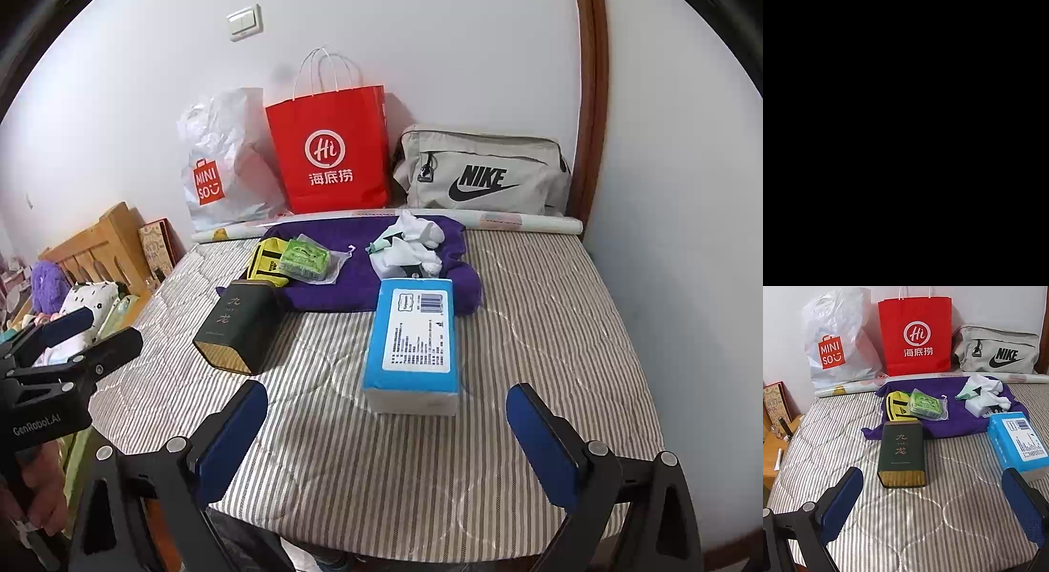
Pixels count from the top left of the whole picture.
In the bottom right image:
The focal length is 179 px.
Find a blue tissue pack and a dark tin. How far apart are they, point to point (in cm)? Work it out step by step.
Blue tissue pack: at (1019, 444), depth ≈ 31.2 cm
Dark tin: at (902, 453), depth ≈ 29.7 cm
Offset in the image plane ≈ 21.9 cm
Depth offset = 31.2 − 29.7 = 1.5 cm
Total distance = √(offset in the image plane² + depth offset²) = √(21.9² + 1.5²) = 22.0 cm
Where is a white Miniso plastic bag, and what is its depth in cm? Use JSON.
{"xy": [837, 343], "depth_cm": 43.8}
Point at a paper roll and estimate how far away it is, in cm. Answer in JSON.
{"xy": [1022, 377], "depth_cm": 58.2}
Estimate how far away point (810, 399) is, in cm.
71.3
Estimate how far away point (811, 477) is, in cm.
31.1
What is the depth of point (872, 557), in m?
0.211
